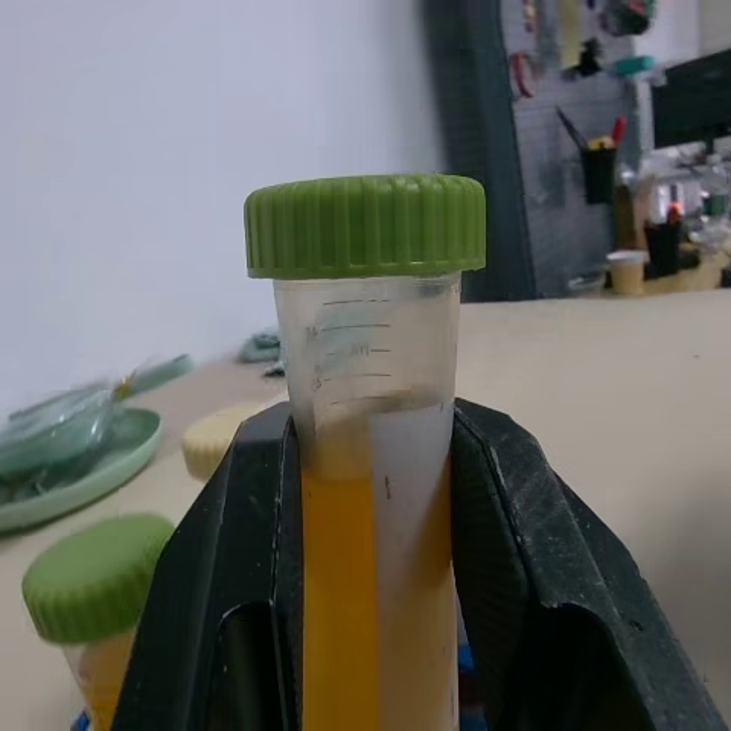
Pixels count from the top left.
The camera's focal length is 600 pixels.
width of the green cap located at <372, 224>? [cm] Reply in plain English.
Answer: The green cap located at <372, 224> measures 1.2 cm across.
